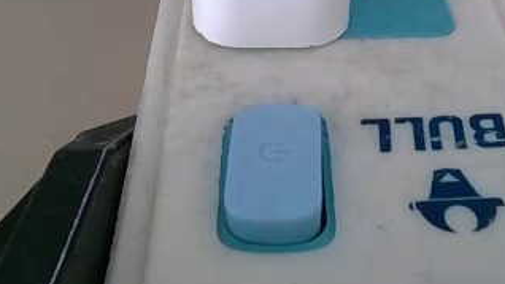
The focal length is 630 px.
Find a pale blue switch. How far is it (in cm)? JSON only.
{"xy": [273, 207], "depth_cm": 6.7}
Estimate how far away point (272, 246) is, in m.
0.068
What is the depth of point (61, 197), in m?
0.070
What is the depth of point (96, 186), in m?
0.072
